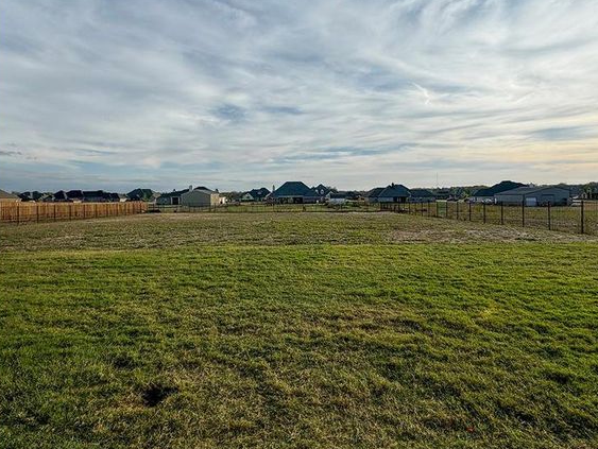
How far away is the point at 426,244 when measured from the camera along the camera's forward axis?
43.7 feet

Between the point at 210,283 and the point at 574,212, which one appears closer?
the point at 210,283

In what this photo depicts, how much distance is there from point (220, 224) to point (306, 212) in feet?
57.3

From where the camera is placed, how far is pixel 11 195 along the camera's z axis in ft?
190

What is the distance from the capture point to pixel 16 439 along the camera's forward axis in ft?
9.42

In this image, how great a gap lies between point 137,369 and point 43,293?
4145mm

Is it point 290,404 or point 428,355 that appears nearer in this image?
point 290,404

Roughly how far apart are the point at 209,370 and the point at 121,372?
84 cm

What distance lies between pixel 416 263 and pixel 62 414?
784cm

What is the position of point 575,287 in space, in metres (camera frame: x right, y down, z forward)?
(4.83, 1.07, 7.18)

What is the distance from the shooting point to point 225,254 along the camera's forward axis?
1128cm

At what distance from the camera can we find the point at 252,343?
4673 mm

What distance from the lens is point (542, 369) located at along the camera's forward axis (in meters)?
4.00

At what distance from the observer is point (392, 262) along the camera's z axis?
9.77 meters

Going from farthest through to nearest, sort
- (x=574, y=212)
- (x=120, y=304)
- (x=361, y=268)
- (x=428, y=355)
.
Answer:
1. (x=574, y=212)
2. (x=361, y=268)
3. (x=120, y=304)
4. (x=428, y=355)

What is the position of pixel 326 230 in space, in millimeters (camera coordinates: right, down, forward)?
(1340, 256, 19656)

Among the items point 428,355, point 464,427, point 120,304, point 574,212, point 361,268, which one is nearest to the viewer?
point 464,427

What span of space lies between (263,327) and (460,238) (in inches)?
492

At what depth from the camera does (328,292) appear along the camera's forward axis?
22.8 feet

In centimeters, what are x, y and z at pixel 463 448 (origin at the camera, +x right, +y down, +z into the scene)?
(109, 148, 281)

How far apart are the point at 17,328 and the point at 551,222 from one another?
1077 inches

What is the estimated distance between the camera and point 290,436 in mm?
2940

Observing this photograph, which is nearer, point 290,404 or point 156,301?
point 290,404
